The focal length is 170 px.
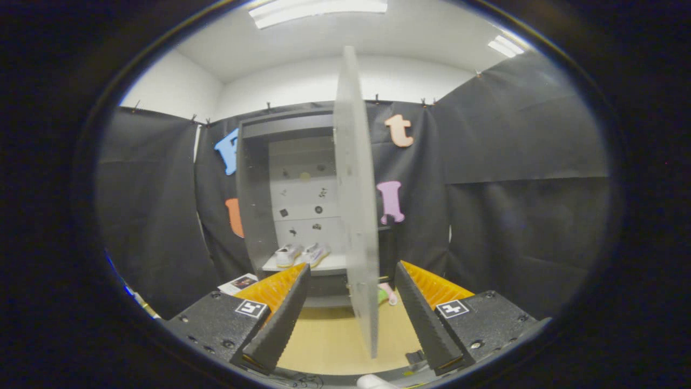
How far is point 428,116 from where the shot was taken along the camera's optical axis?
1.101m

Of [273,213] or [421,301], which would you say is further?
[273,213]

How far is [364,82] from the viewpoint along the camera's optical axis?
3.696 ft

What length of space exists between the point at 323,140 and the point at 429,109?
93.6 cm

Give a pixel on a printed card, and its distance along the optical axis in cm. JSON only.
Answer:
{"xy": [239, 282], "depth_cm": 69.5}

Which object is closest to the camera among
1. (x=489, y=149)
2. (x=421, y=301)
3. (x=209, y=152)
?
(x=421, y=301)

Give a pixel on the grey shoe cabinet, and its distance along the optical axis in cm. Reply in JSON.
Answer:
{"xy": [254, 183], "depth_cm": 64.6}

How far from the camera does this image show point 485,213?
0.757 meters

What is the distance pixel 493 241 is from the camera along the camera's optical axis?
681mm

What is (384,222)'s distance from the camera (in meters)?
1.059

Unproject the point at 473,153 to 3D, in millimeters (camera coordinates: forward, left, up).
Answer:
(799, -718, 293)

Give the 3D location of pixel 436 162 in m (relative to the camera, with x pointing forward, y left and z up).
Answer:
(1.078, -0.593, 0.269)

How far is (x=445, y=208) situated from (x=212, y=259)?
5.813 ft

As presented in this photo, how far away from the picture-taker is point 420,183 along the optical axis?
3.576 ft

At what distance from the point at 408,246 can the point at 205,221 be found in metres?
1.477

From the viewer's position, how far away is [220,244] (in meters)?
0.950

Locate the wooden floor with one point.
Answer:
(329, 341)

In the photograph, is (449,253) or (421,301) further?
(449,253)

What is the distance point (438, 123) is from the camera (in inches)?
42.01

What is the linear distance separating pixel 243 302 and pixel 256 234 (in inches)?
24.83
